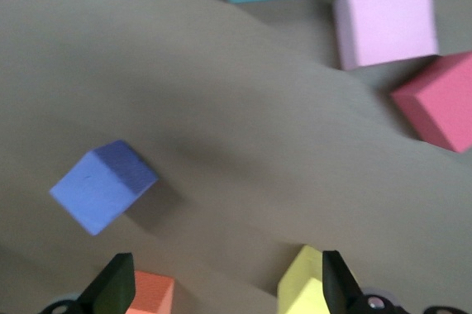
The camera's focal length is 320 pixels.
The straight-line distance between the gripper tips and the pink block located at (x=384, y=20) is 20.6 cm.
